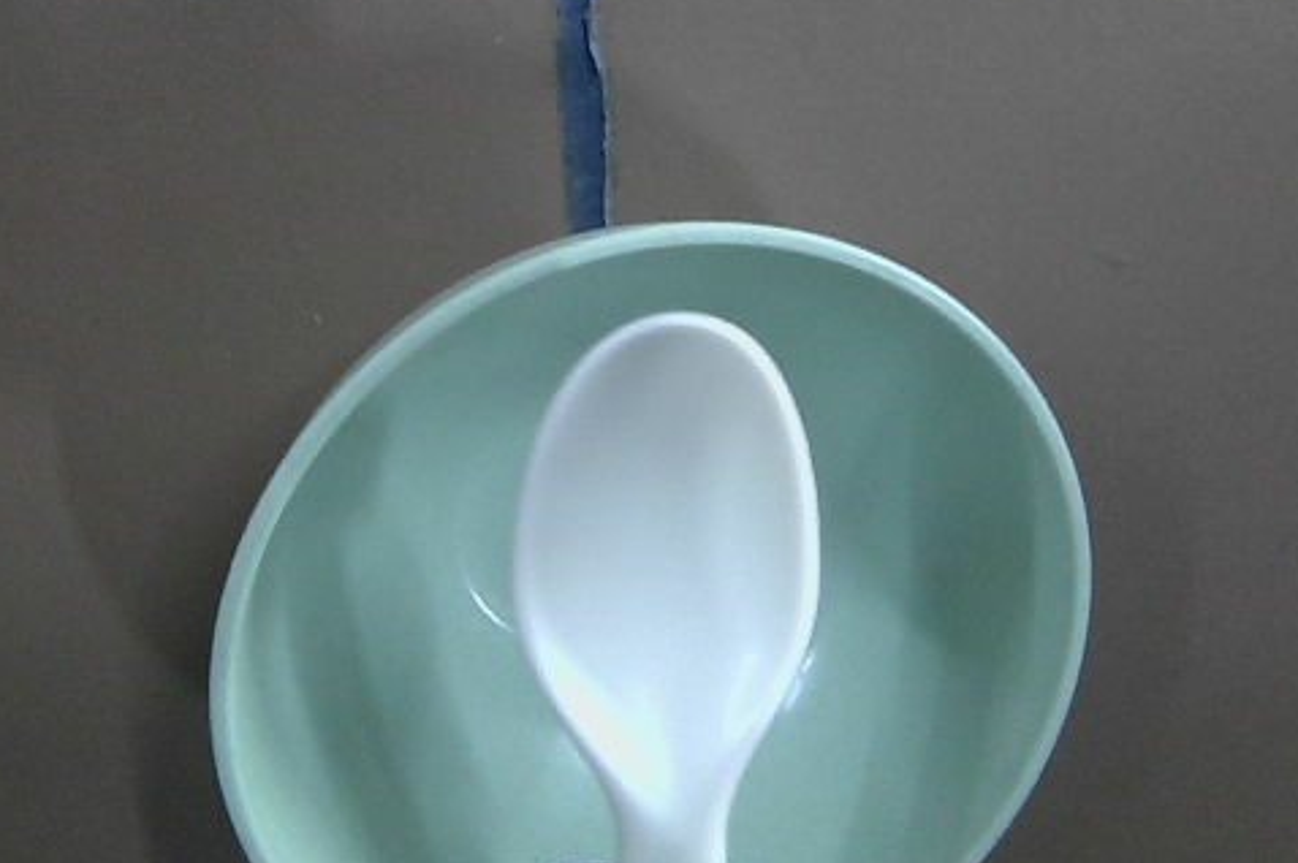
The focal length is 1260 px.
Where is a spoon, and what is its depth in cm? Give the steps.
Location: (663, 560)
Opposite edges: (517, 613), (816, 613)
Apparent size = 816 − 517 = 299 px
Physical size ≈ 3.4 cm
Distance from the camera = focal length × physical size / apparent size = 1260 × 3.4 / 299 = 14.3 cm
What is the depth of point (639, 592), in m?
0.145
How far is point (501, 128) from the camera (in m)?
0.219
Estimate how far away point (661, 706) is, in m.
0.141
